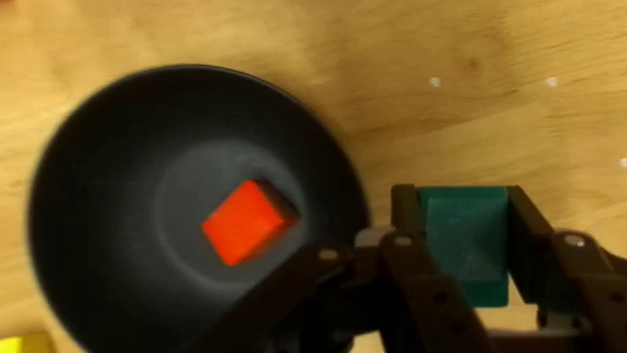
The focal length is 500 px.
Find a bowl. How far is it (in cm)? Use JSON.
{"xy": [106, 154], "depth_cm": 26.9}
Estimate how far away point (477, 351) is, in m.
0.080
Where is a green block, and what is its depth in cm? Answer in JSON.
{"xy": [467, 243], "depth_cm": 15.5}
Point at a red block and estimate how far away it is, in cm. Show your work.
Location: (243, 221)
Opposite edges: (215, 251), (279, 194)
Size in pixels = √((279 − 215)² + (251 − 194)²) = 86 px
Physical size ≈ 4.7 cm
Depth = focal length × physical size / size in pixels = 500 × 4.7 / 86 = 27.3 cm
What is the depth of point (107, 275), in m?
0.283
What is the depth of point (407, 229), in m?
0.134
